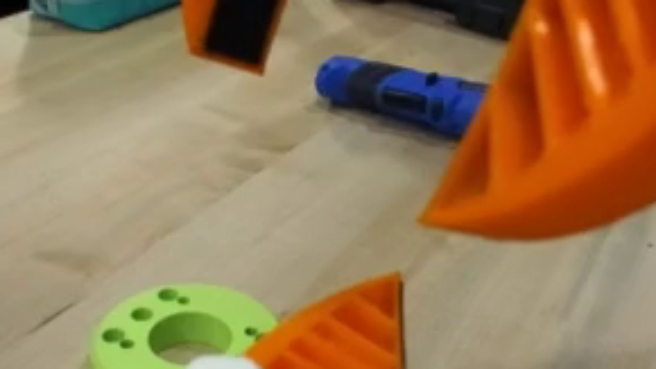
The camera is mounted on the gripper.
The scene depth at pixel (231, 148) is 54.9 centimeters.
Between pixel (374, 5) and pixel (231, 148), the distance is 35.7 centimeters.
The direct distance between pixel (435, 349) and pixel (231, 73) works out to 33.9 centimeters.
The camera sees pixel (564, 281) at a depth of 45.2 centimeters.
